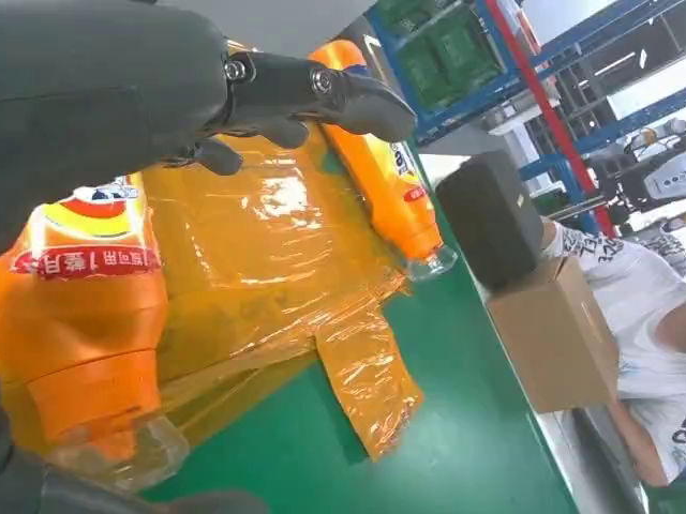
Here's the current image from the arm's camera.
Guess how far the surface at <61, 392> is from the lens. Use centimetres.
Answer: 18.5 centimetres.
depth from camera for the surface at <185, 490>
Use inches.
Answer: 10.5 inches.
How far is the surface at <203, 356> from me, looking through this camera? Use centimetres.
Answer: 30.7 centimetres.
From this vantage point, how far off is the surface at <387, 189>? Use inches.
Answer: 21.5 inches.
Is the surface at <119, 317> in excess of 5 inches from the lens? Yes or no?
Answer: Yes.
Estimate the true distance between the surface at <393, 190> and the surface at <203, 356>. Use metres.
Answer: 0.318 metres.
